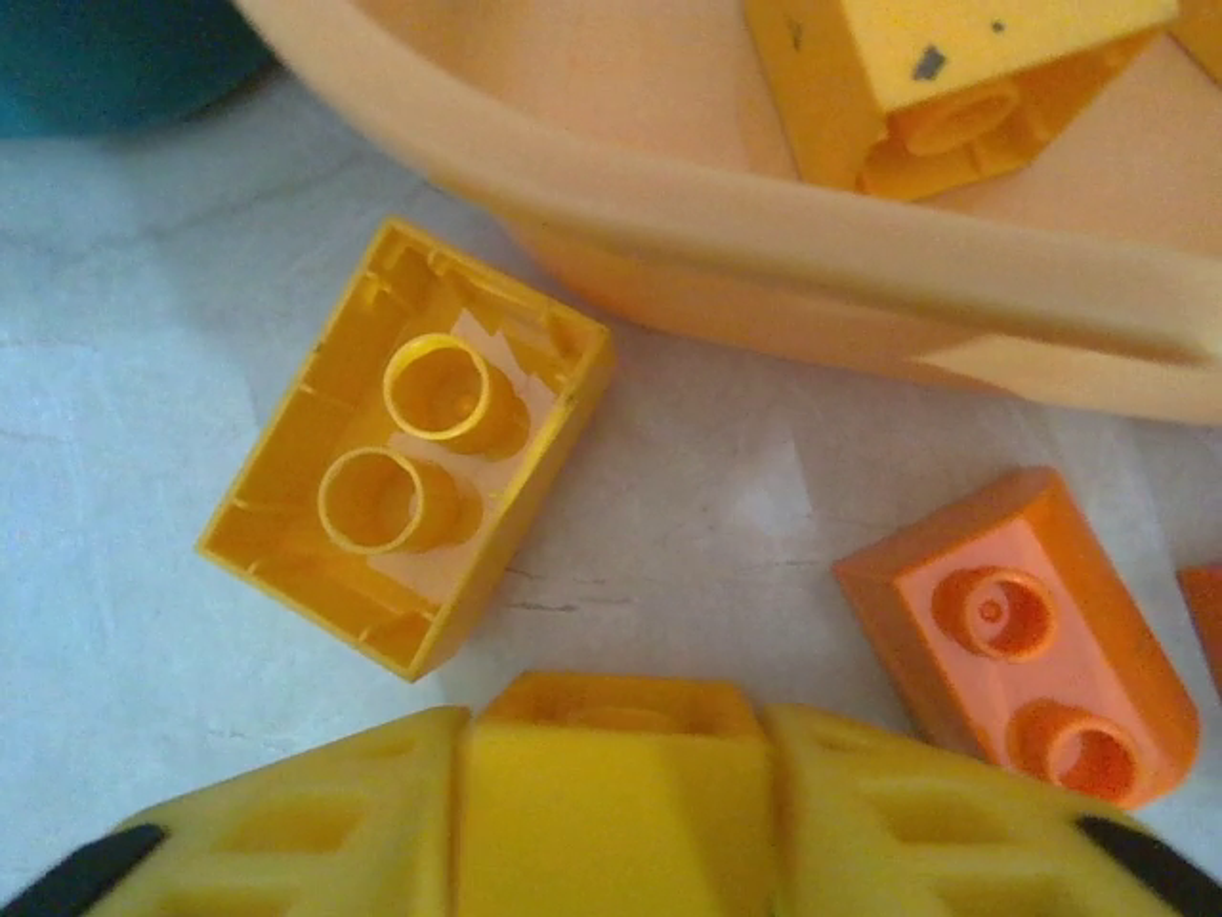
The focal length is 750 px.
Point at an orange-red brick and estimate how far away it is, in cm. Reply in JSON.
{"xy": [1012, 633], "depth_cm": 7.8}
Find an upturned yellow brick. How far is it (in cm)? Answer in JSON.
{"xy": [411, 545], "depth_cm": 9.1}
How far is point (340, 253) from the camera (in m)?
0.117
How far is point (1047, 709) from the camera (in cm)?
7.6
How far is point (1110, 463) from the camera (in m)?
0.106
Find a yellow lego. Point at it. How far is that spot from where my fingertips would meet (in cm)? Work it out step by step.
Where the fingertips would meet: at (614, 744), depth ≈ 9.3 cm
Yellow lego: at (611, 767), depth ≈ 7.3 cm
Ahead = object depth − fingertip depth = 7.3 − 9.3 = -2.0 cm
Right of the fingertips ≈ -0.1 cm
Down from the fingertips ≈ -0.5 cm
Straight-line distance = √(ahead² + right² + down²) = √((-2.0)² + (-0.1)² + (-0.5)²) = 2.1 cm
